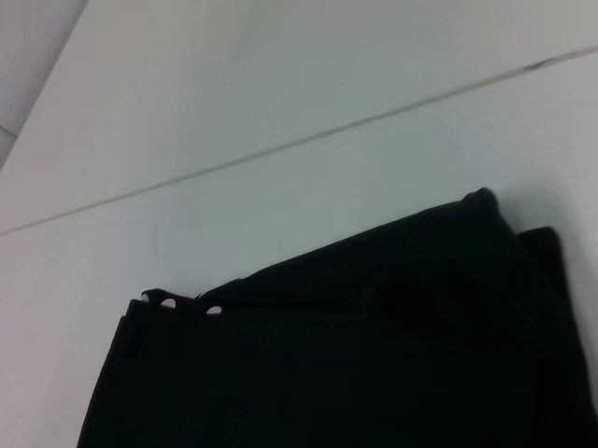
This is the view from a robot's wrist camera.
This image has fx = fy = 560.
From where the camera sits, does the spot at (462, 236) lie nearer than the spot at (184, 278)?

yes

Compute the depth difference, the spot at (80, 287) minus the spot at (220, 223). Measure in m.

roughly 0.074 meters

which of the spot at (322, 199) and the spot at (302, 426) does the camera see from farther away

the spot at (322, 199)

Camera-to-spot at (533, 148) range in m?

roughly 0.273 meters

Distance of the spot at (220, 223) relative to the spot at (462, 236) in m?

roughly 0.188 meters

How far is the spot at (533, 148) from the spot at (302, 426) in m?

roughly 0.171 meters

